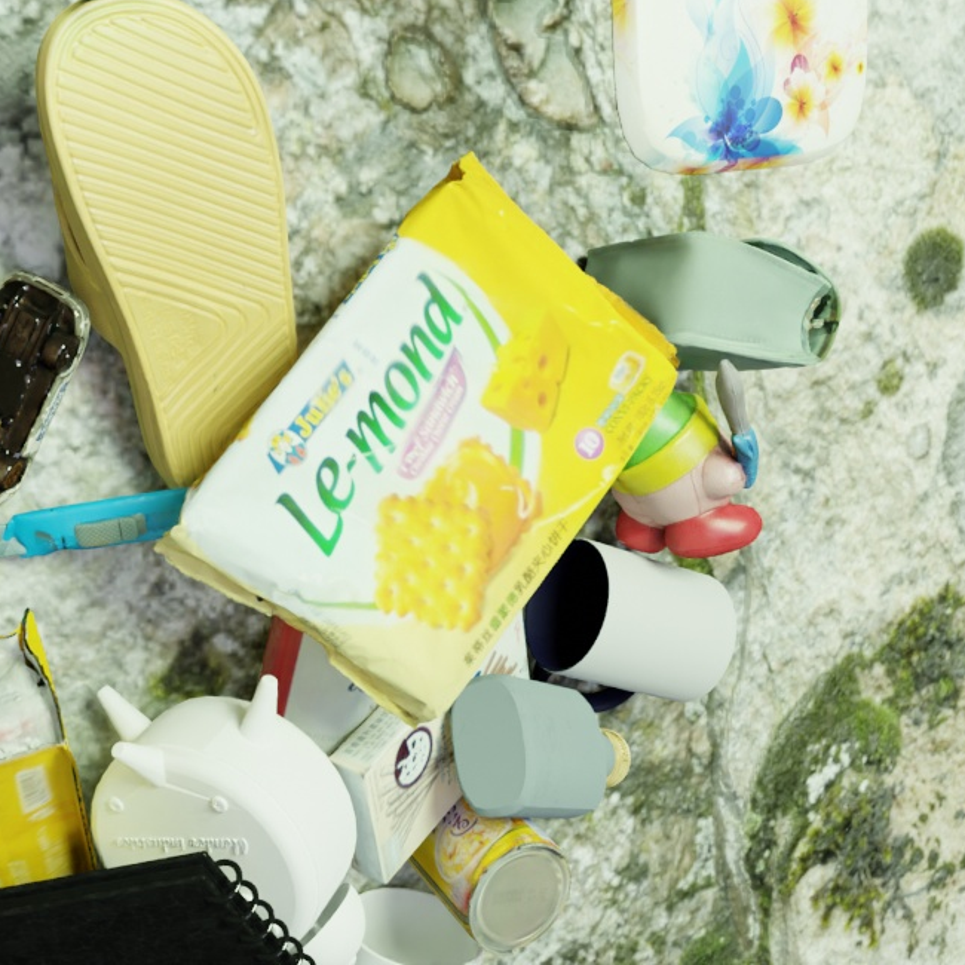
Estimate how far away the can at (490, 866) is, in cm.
76.2
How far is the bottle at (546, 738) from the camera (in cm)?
76.0
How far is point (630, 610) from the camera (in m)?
0.77
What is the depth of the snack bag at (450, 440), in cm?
65.7
